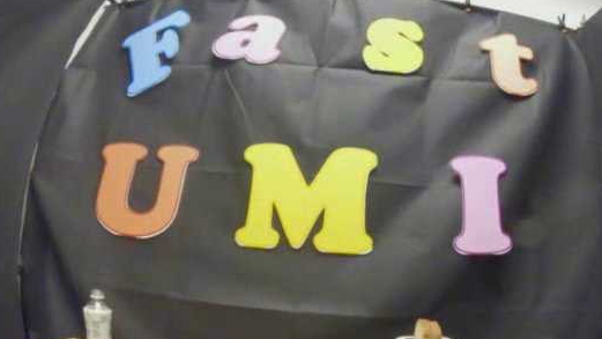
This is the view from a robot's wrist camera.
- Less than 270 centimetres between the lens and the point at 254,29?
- yes
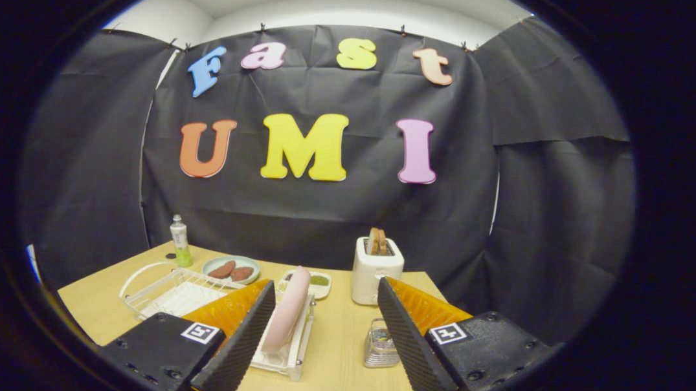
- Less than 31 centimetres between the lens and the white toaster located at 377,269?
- no
